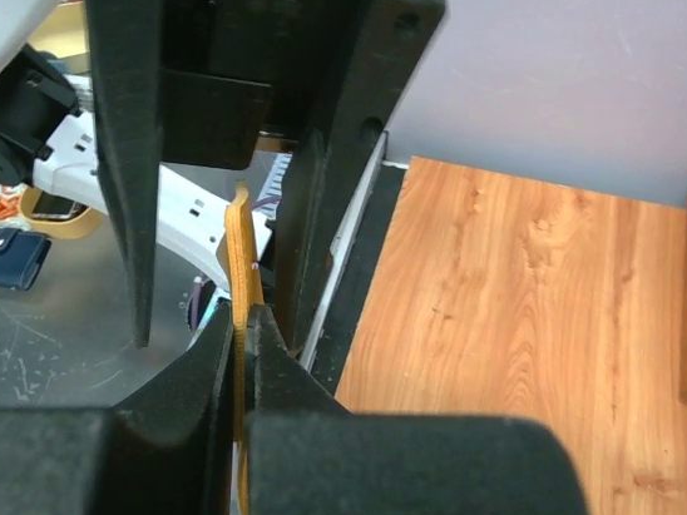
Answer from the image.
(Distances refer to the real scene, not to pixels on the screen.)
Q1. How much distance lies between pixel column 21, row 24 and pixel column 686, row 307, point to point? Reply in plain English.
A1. Taking depth into account, pixel column 21, row 24 and pixel column 686, row 307 are 638 mm apart.

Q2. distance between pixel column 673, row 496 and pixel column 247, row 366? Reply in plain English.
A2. Measured point to point, pixel column 673, row 496 and pixel column 247, row 366 are 533 mm apart.

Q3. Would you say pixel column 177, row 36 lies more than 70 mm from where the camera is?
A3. Yes

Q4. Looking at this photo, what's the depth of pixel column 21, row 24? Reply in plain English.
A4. Along the camera's viewing axis, pixel column 21, row 24 is 278 mm out.

